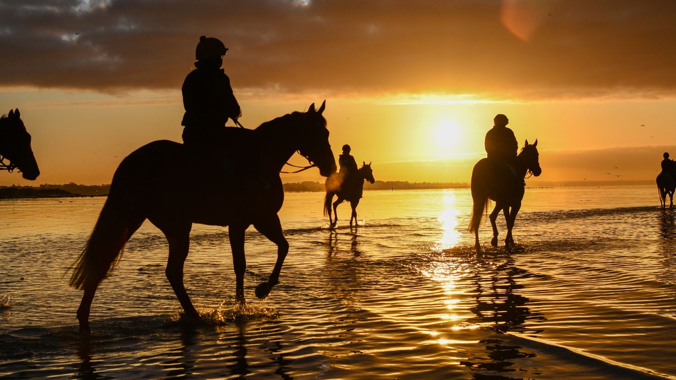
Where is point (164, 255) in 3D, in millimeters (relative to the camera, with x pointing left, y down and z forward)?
(4150, 1584, 15604)

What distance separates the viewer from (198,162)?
291 inches

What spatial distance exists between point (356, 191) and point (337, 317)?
17718mm

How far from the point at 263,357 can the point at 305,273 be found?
6.24 metres

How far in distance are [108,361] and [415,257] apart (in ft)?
31.4

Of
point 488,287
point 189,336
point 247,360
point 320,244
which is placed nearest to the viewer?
point 247,360

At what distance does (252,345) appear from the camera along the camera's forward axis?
6330mm

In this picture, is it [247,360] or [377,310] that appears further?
[377,310]

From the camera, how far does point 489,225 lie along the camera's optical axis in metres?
26.2

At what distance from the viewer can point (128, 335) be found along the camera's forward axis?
22.6ft

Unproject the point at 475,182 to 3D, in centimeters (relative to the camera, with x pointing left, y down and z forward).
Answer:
(-335, -20, 1681)

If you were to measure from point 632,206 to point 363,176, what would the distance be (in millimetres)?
20506

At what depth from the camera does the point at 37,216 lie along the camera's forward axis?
36016mm

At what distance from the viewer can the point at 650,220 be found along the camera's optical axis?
25949 mm

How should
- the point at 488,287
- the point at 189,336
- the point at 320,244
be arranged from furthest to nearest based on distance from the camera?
the point at 320,244, the point at 488,287, the point at 189,336

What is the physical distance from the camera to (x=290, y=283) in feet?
35.7

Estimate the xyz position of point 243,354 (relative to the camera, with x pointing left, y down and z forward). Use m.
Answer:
(0.86, 1.49, 6.00)

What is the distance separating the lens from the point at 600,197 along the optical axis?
207ft

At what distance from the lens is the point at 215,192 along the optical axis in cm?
757

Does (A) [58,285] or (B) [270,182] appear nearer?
(B) [270,182]

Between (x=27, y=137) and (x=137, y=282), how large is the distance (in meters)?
3.10

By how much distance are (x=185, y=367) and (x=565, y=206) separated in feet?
133

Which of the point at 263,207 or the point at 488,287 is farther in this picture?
the point at 488,287
